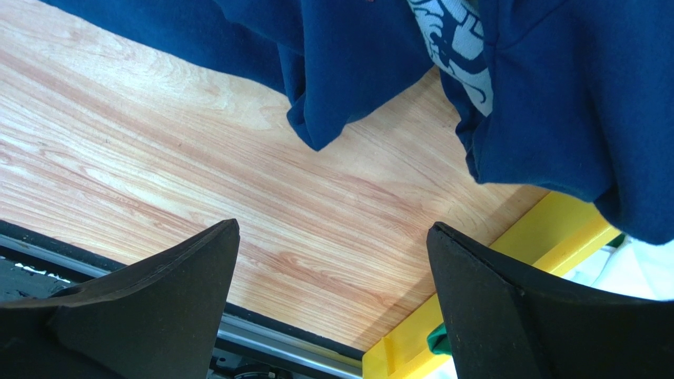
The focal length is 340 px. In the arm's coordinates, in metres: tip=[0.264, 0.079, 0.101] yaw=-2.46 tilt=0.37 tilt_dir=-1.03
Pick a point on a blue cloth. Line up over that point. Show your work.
Blue cloth: at (333, 51)
Spot straight below the gripper: (325, 148)
Offset right in the picture ≈ 0.002 m
Offset up in the picture ≈ 0.069 m
Picture right, in the arm's axes = (cos(yaw), sin(yaw)) = (cos(-2.46), sin(-2.46)) = (-0.777, -0.630)
Picture up, in the arm's axes = (-sin(yaw), cos(yaw)) = (0.630, -0.777)
Move = offset right * picture right + offset up * picture up = 0.002 * (-0.777, -0.630) + 0.069 * (0.630, -0.777) = (0.042, -0.055) m
Target = tip + move = (0.264, 0.079) + (0.042, -0.055) = (0.306, 0.024) m
Distance to move = sqrt(0.042^2 + (-0.055)^2) = 0.069 m
Lined up already (within 0.02 m)? 0.069 >= 0.02, so no
